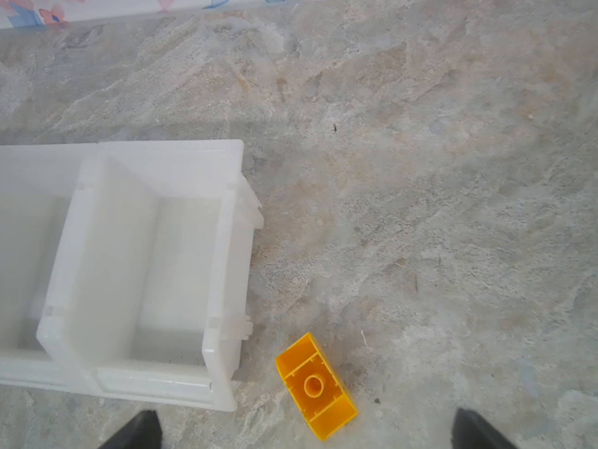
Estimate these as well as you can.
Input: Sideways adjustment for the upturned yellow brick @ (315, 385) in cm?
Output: 0.7 cm right
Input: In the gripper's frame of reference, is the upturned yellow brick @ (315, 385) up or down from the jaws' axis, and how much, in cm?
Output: 8.8 cm down
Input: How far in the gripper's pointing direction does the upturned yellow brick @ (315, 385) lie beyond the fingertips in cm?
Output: Around 9.3 cm
